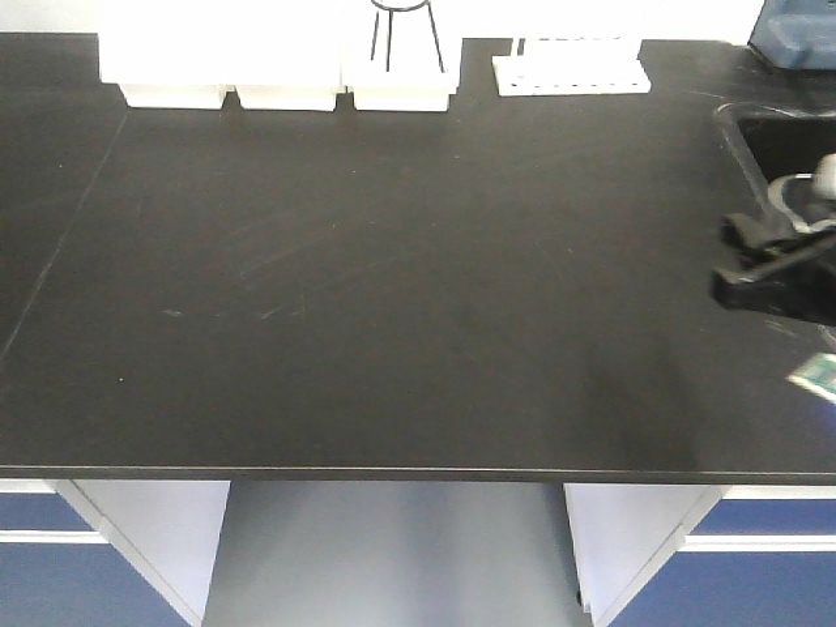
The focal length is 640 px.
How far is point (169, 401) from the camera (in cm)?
60.2
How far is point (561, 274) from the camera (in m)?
0.700
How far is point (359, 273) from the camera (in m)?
0.709
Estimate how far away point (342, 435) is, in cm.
57.7
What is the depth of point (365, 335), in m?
0.654
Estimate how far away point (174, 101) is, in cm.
90.0
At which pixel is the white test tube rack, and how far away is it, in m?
(546, 65), 0.935 m
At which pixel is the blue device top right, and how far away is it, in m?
(787, 33), 0.954 m
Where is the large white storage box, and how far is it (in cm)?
(140, 42), 92.7 cm
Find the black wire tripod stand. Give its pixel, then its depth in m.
(433, 25), 1.015 m
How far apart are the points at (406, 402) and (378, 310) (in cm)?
12.1
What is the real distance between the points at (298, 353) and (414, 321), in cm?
12.4
